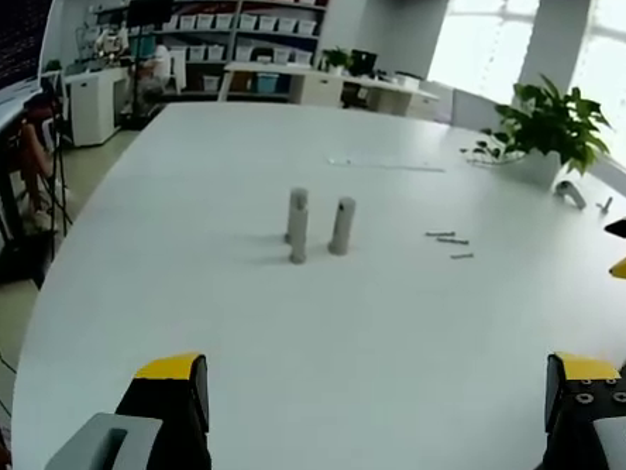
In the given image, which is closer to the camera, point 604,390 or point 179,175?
point 604,390

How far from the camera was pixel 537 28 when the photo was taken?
1.846m

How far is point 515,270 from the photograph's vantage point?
358 mm

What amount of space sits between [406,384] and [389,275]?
139mm

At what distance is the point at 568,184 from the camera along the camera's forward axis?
0.690 m

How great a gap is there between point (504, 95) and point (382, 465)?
144.42 inches

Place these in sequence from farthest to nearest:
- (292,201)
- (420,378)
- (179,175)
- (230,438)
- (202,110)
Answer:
(202,110) > (179,175) > (292,201) > (420,378) > (230,438)

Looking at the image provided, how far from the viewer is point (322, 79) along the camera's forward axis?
8.973 feet

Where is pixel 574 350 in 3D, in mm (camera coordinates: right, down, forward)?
(298, 143, 232)

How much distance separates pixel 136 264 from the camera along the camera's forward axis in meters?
0.292

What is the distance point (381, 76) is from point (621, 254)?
3.812 metres

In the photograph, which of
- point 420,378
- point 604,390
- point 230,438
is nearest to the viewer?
point 604,390

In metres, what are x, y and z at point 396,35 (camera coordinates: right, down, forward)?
(1.414, -3.796, 4.625)

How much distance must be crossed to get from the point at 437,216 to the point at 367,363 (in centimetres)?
31.4

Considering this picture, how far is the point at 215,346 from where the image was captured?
0.758ft

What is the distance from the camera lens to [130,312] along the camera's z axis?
241 millimetres

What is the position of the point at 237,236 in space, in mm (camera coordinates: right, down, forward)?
(-92, 2, 358)

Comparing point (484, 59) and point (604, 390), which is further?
point (484, 59)

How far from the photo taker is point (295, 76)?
3.433 meters

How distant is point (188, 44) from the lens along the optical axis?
13.430 ft

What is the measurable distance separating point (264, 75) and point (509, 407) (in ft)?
17.432

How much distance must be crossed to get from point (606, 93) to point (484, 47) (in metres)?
1.862

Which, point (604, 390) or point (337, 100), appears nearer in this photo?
point (604, 390)
